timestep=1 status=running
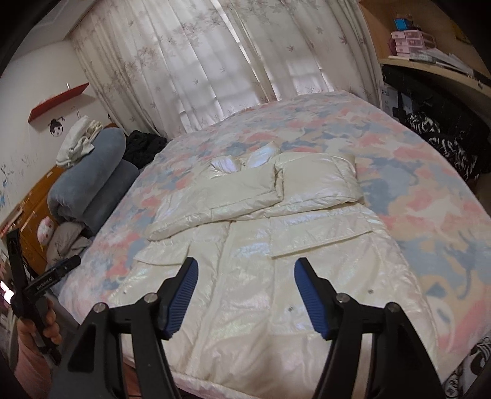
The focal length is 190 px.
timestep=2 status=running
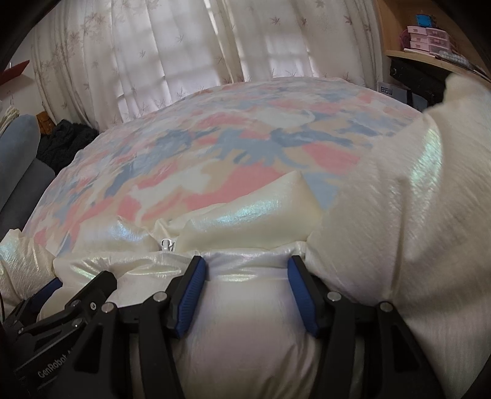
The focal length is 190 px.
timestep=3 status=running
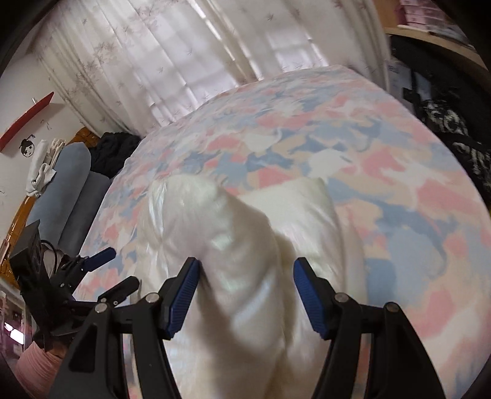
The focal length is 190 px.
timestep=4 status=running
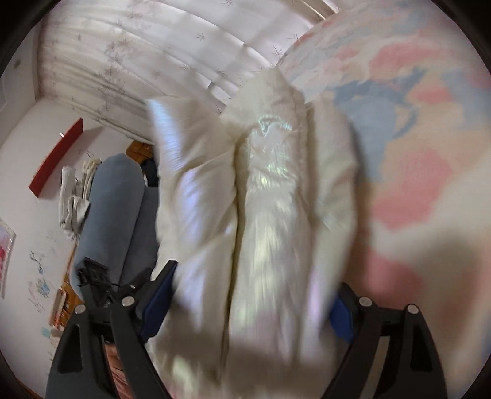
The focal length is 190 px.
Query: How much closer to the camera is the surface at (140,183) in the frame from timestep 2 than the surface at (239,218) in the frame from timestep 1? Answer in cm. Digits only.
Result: 14
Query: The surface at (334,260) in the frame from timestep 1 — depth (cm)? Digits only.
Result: 24
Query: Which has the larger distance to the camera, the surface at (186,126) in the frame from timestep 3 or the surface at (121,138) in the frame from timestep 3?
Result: surface at (121,138) in the frame from timestep 3
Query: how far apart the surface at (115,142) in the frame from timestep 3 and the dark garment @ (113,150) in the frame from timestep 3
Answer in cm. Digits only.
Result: 8
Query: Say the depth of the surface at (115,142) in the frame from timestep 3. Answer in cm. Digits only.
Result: 112
